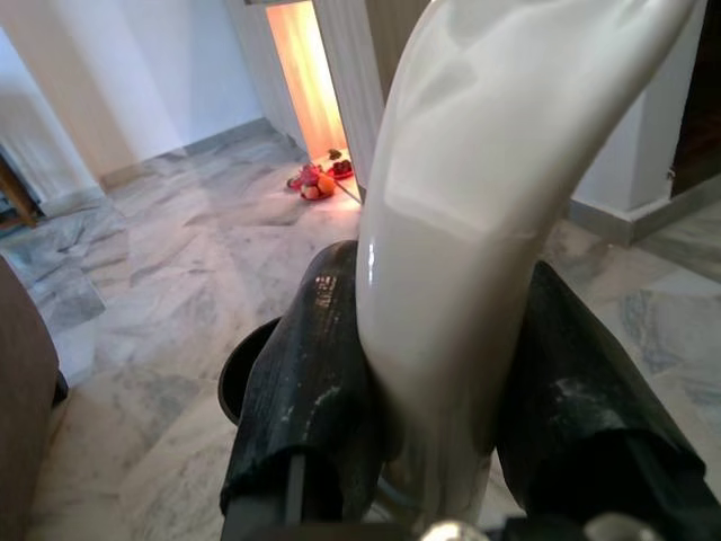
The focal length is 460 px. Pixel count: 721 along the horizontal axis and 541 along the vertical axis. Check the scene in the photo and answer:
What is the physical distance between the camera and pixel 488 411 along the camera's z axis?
0.218 feet

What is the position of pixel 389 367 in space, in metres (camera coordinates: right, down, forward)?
(0.004, 0.015, 0.064)

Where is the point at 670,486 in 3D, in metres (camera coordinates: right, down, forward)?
(0.053, 0.038, 0.079)

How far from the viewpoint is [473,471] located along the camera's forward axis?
73mm

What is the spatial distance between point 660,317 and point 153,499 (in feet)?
3.871

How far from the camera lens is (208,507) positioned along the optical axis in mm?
918

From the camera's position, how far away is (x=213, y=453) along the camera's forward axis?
1.012 m

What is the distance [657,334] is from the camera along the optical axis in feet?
3.292

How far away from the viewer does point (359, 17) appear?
1.171m

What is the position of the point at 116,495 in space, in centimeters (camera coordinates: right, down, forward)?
(-53.0, 50.0, 97.9)

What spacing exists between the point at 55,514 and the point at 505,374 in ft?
4.084

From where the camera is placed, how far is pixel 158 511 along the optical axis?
93.4 centimetres

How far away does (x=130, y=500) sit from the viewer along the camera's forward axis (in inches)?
37.91

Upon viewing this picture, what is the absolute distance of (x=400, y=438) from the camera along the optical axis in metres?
0.067
